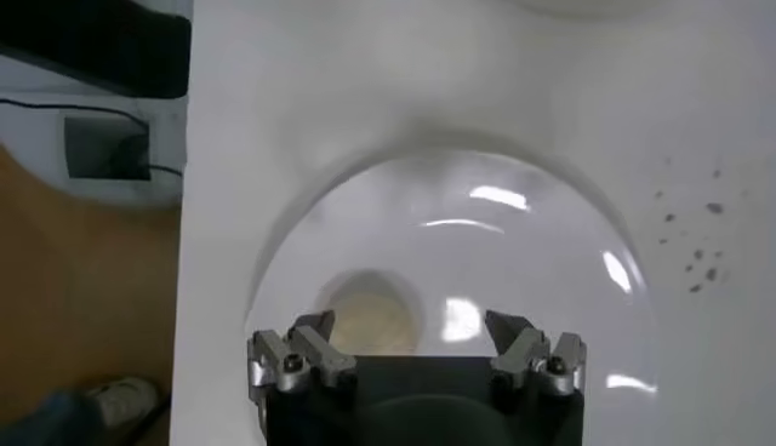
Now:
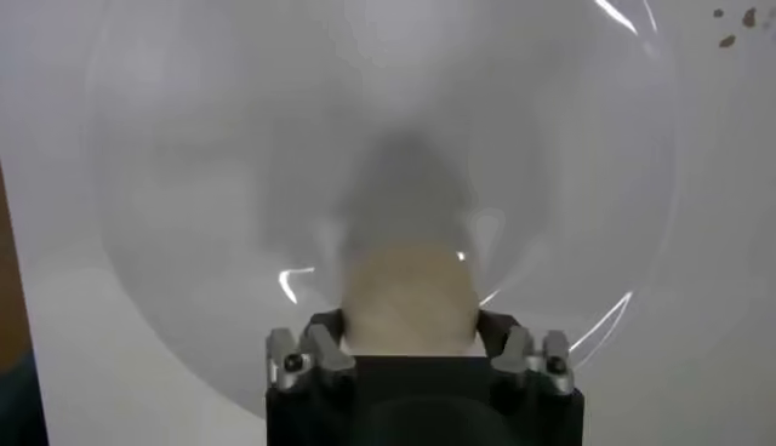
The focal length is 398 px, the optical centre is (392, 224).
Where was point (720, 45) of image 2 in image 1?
[690, 290]
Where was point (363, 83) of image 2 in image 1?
[436, 293]
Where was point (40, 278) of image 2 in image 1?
[183, 406]
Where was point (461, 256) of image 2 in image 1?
hidden
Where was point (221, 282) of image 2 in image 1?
hidden
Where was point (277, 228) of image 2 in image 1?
hidden
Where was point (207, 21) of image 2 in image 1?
[338, 246]
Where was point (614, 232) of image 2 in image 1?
[607, 419]
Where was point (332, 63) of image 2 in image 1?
[417, 279]
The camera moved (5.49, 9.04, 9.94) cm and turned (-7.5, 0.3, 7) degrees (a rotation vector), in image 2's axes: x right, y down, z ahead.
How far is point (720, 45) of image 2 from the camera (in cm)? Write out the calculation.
Match in image 1: (690, 290)
Lens distortion: small
Without the rotation = (690, 290) rotated by (7.5, -0.3, -7) degrees = (687, 201)
Shift in y = 201 - 45 = 156 px
Pixels from centre = 201 - 224 = -23 px
Depth = (focal length × move down - pixels from centre × move ahead) / shift = (398 × 9.04 - (-23) × 9.94) / 156 = (3597.92 - (-228.62)) / 156 = 3826.54 / 156 = 24.5 cm
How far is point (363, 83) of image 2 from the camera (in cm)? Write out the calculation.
Match in image 1: (436, 293)
Lens distortion: small
Without the rotation = (436, 293) rotated by (7.5, -0.3, -7) degrees = (438, 235)
Shift in y = 235 - 83 = 152 px
Pixels from centre = 235 - 224 = 11 px
Depth = (focal length × move down - pixels from centre × move ahead) / shift = (398 × 9.04 - 11 × 9.94) / 152 = (3597.92 - 109.34) / 152 = 3488.58 / 152 = 23.0 cm
